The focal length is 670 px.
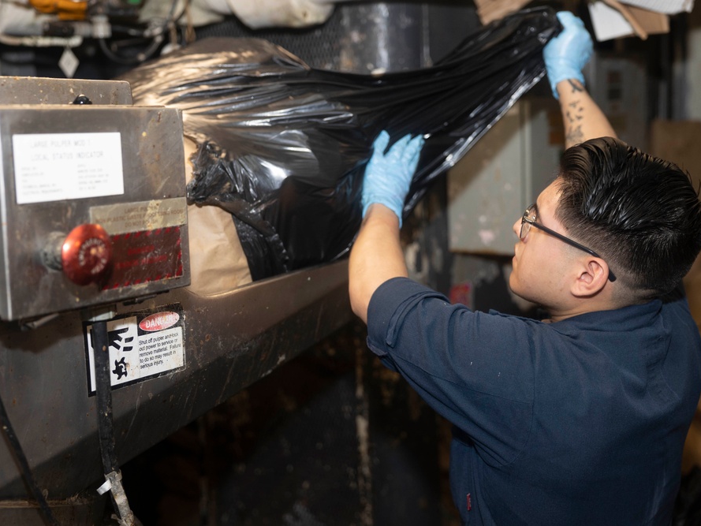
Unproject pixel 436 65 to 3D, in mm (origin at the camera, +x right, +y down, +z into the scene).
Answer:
(165, -380, 1284)

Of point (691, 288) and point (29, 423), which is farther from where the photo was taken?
point (691, 288)

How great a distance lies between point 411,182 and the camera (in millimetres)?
1341

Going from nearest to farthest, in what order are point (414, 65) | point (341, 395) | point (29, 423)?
point (29, 423)
point (414, 65)
point (341, 395)

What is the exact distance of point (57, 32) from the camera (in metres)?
1.66

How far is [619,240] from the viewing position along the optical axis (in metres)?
0.94

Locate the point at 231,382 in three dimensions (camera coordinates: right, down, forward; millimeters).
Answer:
(-187, 187, 1051)

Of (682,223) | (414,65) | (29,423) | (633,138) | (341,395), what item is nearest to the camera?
(29,423)

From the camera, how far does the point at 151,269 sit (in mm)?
758

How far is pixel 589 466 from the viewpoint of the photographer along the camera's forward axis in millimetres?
917

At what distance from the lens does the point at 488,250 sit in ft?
6.09

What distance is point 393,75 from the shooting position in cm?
124

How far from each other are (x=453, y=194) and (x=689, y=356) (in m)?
0.92

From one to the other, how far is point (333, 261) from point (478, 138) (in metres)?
0.40

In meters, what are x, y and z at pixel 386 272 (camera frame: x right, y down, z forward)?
(0.05, 0.01, 1.01)

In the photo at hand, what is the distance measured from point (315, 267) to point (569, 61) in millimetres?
664

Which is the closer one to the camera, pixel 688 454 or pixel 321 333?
pixel 321 333

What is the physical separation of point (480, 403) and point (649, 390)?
26 cm

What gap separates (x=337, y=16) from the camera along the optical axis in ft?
5.09

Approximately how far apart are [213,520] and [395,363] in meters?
1.43

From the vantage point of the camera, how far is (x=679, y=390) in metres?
1.01

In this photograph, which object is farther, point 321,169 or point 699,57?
point 699,57

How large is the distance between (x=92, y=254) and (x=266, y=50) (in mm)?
718
